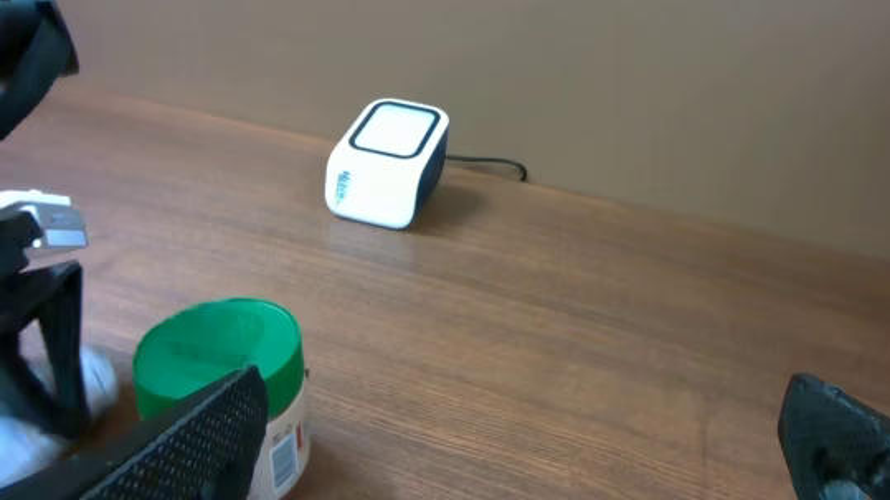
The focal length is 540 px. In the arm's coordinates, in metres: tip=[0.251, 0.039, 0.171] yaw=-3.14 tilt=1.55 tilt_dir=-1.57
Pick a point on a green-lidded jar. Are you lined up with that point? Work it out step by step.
Green-lidded jar: pixel (228, 334)
Where the gripper would land if lowered straight down: below the image
Error right in the image ~ -0.119 m
Error up in the image ~ 0.116 m
Image right, in the arm's axes = (cos(yaw), sin(yaw)) = (cos(-3.14), sin(-3.14)) = (-1.000, -0.002)
Image up, in the arm's axes = (-sin(yaw), cos(yaw)) = (0.002, -1.000)
Move = error right * image right + error up * image up = -0.119 * (-1.000, -0.002) + 0.116 * (0.002, -1.000) = (0.119, -0.116) m
New position = tip + move = (0.251, 0.039) + (0.119, -0.116) = (0.370, -0.077) m
Length of the move = sqrt(0.119**2 + (-0.116)**2) = 0.166 m
Lined up (within 0.02 m)? 0.166 >= 0.02, so no
